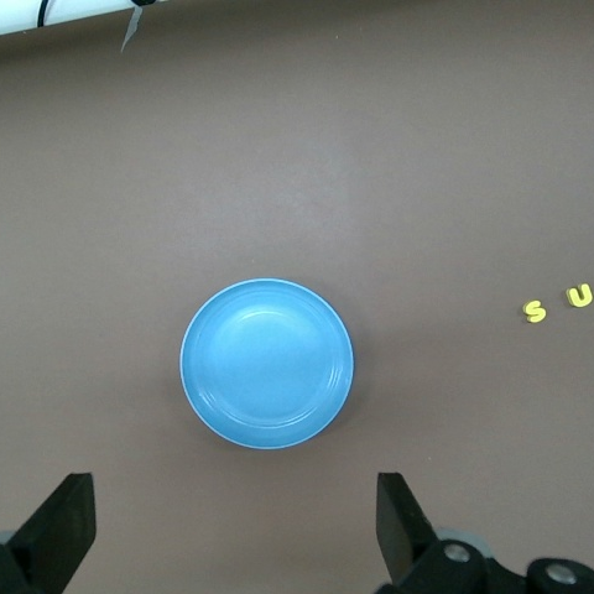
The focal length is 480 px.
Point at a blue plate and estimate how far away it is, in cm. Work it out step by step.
Location: (267, 359)
Edges: (181, 363), (353, 363)
Size in the image = 353 - 181 = 172 px
Physical size ~ 19.7 cm
Depth = focal length * physical size / size in the image = 480 * 19.7 / 172 = 55.0 cm
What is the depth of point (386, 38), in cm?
54.4
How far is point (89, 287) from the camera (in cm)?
57.3
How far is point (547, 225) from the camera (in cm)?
55.0
